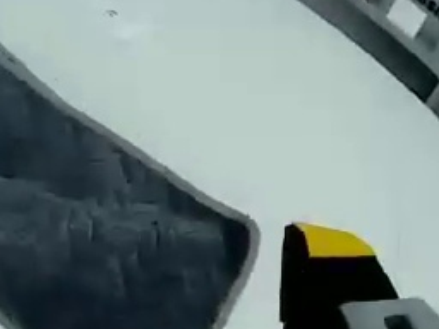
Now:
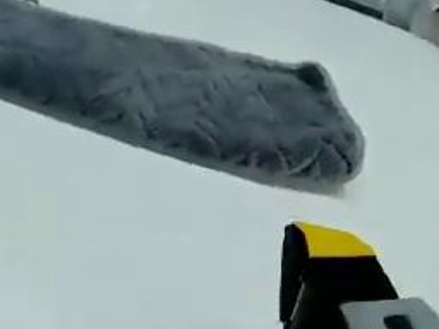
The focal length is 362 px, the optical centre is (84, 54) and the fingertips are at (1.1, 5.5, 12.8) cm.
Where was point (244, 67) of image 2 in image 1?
[157, 194]
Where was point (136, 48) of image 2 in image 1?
[34, 127]
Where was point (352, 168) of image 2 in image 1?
out of view
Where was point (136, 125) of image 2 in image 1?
out of view
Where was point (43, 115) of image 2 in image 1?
out of view
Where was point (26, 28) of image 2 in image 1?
out of view
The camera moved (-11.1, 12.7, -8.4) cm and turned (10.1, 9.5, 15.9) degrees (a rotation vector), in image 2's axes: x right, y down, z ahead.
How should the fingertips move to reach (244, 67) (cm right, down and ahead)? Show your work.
Same point in image 1: (157, 194)
Lens distortion: large, but it mostly cancels out here
Without the rotation = (157, 194) rotated by (-10.1, -9.5, -15.9) degrees = (146, 248)
Disparity in y = 248 - 67 = 181 px
Pixels from centre = 248 - 54 = 194 px
Depth = (focal length * move down - pixels from centre * move ahead) / disparity = (362 * 12.7 - 194 * (-8.4)) / 181 = (4597.4 - (-1629.6)) / 181 = 6227 / 181 = 34.4 cm
Right of the camera ≈ 16.3 cm
Down from the camera ≈ 1.3 cm
From the fingertips = (right, down, depth) - fingertips = (16.3, 1.3, 34.4) - (1.1, 5.5, 12.8) = (15.2, -4.2, 21.6) cm
If I closed now, would that point be between the fingertips? no
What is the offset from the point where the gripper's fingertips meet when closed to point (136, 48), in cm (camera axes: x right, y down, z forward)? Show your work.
Same point in image 1: (34, 127)
Lens distortion: small
Without the rotation = (34, 127) rotated by (-10.1, -9.5, -15.9) degrees = (0, 221)
Disparity in y = 221 - 48 = 173 px
Pixels from centre = 221 - 54 = 167 px
Depth = (focal length * move down - pixels from centre * move ahead) / disparity = (362 * 12.7 - 167 * (-8.4)) / 173 = (4597.4 - (-1402.8)) / 173 = 6000.2 / 173 = 34.7 cm
Right of the camera = (x - centre x) * depth / focal length = (136 - 84) * 34.7 / 362 = 5.0 cm
Down from the camera = (y - centre y) * depth / focal length = (48 - 54) * 34.7 / 362 = -0.6 cm
From the fingertips = (right, down, depth) - fingertips = (5.0, -0.6, 34.7) - (1.1, 5.5, 12.8) = (3.9, -6.1, 21.9) cm
If I closed now, would that point be between the fingertips? no
